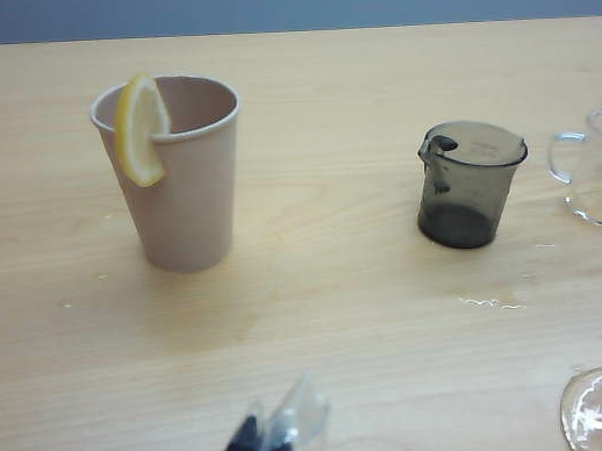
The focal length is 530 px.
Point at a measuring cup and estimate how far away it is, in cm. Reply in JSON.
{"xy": [472, 184], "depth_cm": 30.1}
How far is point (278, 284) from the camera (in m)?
0.30
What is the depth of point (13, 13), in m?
0.60
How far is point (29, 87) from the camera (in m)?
0.52
